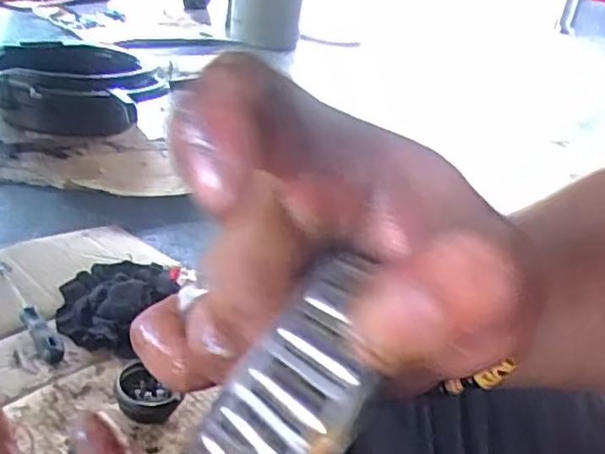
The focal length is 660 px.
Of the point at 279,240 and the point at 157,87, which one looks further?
the point at 157,87

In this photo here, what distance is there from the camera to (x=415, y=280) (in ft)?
0.45

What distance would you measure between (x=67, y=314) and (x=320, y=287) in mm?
751

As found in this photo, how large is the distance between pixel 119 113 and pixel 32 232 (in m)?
0.38

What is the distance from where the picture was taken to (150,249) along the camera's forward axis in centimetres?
102.6

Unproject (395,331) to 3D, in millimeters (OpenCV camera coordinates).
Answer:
(19, 21, 134)

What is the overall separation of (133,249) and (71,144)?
457 mm

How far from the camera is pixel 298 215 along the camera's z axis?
16.6cm

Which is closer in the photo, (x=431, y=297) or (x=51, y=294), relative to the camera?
(x=431, y=297)

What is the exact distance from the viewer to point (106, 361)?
0.76 meters

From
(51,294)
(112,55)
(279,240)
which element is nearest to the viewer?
(279,240)

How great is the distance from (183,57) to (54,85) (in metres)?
0.94

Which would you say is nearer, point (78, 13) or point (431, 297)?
point (431, 297)

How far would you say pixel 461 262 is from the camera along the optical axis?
13.7cm

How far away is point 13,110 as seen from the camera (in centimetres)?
135.5

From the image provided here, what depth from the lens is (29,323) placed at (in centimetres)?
77.5

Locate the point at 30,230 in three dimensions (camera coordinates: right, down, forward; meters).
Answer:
(-0.432, 0.005, 1.030)

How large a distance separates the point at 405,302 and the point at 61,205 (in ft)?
3.41

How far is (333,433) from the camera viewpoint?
0.13 m

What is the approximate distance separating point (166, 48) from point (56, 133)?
91.1 cm

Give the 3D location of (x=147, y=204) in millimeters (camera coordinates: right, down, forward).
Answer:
(-258, -38, 1085)

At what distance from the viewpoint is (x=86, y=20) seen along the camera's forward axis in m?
2.39

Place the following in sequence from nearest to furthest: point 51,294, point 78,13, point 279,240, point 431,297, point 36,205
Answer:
point 431,297, point 279,240, point 51,294, point 36,205, point 78,13
